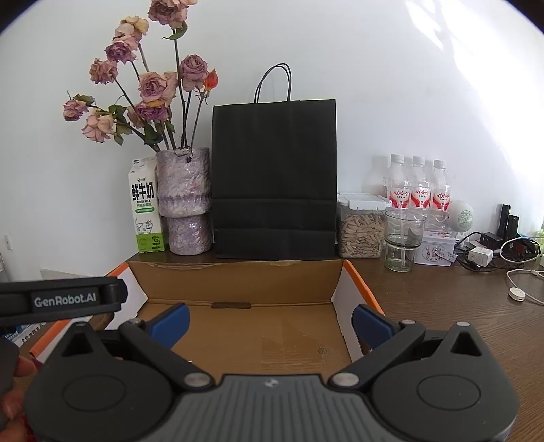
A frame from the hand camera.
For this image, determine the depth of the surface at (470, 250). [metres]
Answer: 0.497 metres
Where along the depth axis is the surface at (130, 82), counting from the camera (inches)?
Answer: 20.8 inches
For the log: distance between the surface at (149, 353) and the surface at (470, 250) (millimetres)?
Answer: 690 millimetres
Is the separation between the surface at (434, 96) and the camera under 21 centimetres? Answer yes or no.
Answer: no
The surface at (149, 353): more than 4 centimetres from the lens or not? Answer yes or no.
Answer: yes
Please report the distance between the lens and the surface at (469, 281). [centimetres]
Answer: 38.9 centimetres
